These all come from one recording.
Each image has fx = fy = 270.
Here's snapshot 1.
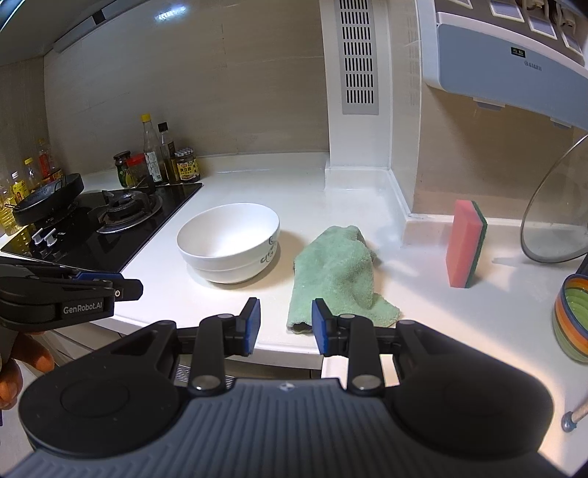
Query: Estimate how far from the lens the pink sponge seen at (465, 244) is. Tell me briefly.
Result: 12.2 in, roughly.
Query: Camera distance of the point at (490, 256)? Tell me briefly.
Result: About 15.4 in.
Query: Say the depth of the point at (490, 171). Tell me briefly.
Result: The point at (490, 171) sits about 13.1 in away.
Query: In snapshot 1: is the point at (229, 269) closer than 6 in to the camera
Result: No
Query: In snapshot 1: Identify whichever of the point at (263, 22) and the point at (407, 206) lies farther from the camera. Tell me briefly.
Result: The point at (263, 22).
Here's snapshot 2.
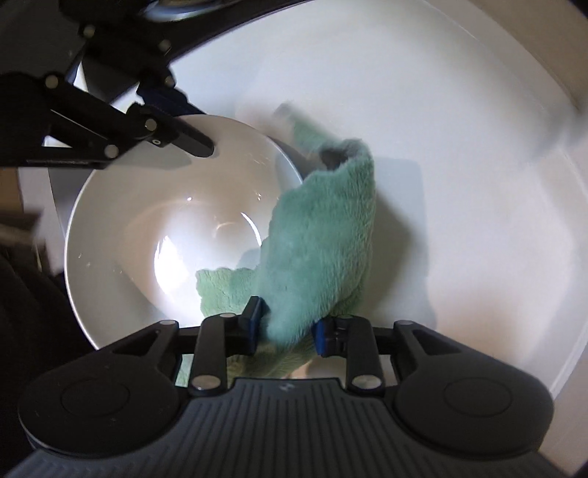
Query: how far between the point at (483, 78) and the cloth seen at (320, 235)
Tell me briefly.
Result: About 14.8 in.
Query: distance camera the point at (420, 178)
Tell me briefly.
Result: The camera is 9.2 in from the point at (420, 178).
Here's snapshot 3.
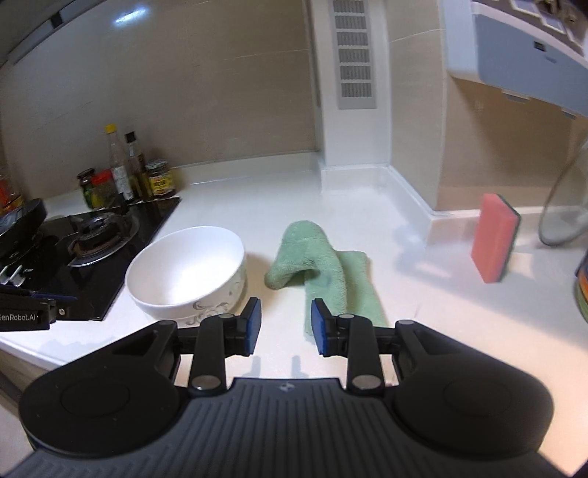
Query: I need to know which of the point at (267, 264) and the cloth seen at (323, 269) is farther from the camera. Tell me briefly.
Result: I'd go with the point at (267, 264).
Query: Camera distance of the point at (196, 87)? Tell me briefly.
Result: 23.8 in or so.
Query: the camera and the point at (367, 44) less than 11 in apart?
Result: No
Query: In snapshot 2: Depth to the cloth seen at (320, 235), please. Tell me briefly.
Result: About 4.8 in from the camera.
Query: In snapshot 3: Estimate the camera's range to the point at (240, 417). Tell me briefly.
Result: 1.8 in from the camera.
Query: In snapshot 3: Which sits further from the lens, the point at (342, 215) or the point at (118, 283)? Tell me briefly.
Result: The farther one is the point at (342, 215).
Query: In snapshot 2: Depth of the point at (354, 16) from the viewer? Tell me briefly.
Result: Roughly 10.9 in from the viewpoint.
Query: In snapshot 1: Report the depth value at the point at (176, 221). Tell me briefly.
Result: 23.7 in from the camera.
